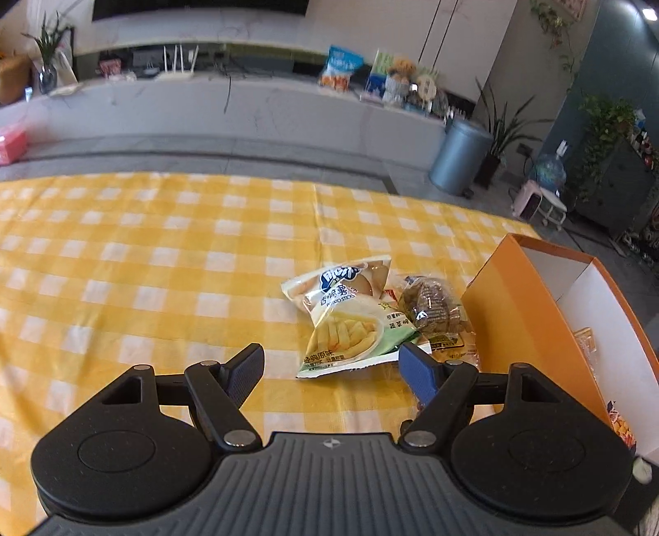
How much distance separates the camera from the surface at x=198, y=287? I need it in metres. 0.27 metres
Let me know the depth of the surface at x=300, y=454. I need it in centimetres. 6 centimetres
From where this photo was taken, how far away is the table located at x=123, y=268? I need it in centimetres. 26 centimetres
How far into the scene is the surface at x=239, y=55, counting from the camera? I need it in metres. 1.26 metres
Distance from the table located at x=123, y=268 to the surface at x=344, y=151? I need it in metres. 1.43 metres
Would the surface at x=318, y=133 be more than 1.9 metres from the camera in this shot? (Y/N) N
